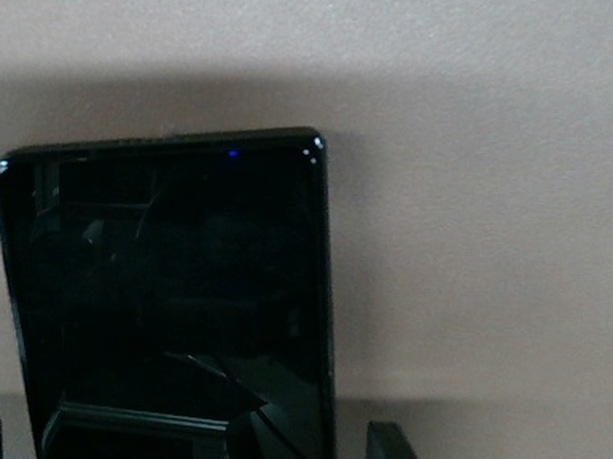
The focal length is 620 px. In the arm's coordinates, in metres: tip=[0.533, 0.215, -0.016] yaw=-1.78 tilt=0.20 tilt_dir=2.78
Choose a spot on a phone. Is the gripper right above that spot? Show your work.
Phone: pixel (167, 258)
Spot straight below the gripper: (186, 434)
Gap right in the picture ≈ 0.000 m
Gap up in the picture ≈ 0.058 m
Picture right, in the arm's axes = (cos(yaw), sin(yaw)) = (cos(-1.78), sin(-1.78)) = (-0.208, -0.978)
Picture up, in the arm's axes = (-sin(yaw), cos(yaw)) = (0.978, -0.208)
Move = gap right * picture right + gap up * picture up = 0.000 * (-0.208, -0.978) + 0.058 * (0.978, -0.208) = (0.057, -0.012) m
Goal = tip + move = (0.533, 0.215) + (0.057, -0.012) = (0.590, 0.203) m
Distance to move = sqrt(0.057^2 + (-0.012)^2) = 0.058 m
Lined up (within 0.02 m)? 0.058 >= 0.02, so no
